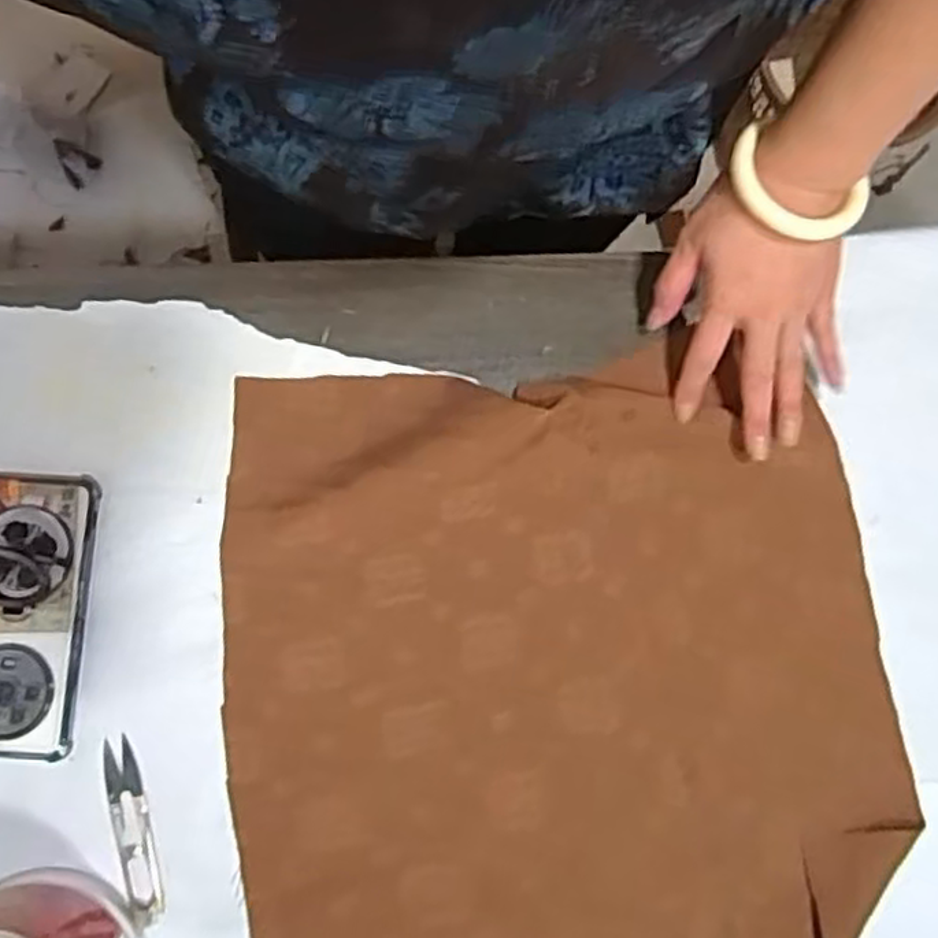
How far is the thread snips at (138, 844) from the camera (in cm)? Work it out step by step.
Edges: (117, 741), (149, 927)
True span ≈ 11.5 cm
Apparent span = √((149 - 117)² + (927 - 741)²) = 189 px
Focal length ≈ 900 px
Distance from the camera = focal length · true span / apparent span = 900 · 11.5 / 189 = 54.8 cm
